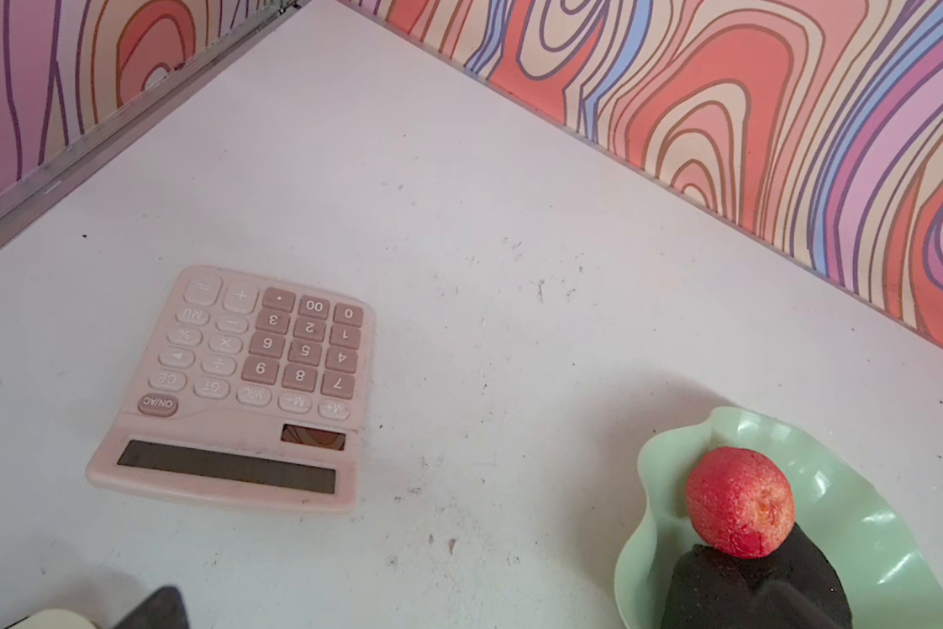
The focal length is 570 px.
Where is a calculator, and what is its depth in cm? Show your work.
Pixel: (237, 424)
Edge pixels: (133, 376), (366, 403)
Size in the image = √((366 - 133)² + (403 - 376)²) = 235 px
Actual size ≈ 12.2 cm
Distance from the camera = focal length · actual size / size in the image = 570 · 12.2 / 235 = 29.6 cm
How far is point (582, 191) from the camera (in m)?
0.545
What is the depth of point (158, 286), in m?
0.347
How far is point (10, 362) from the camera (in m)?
0.296
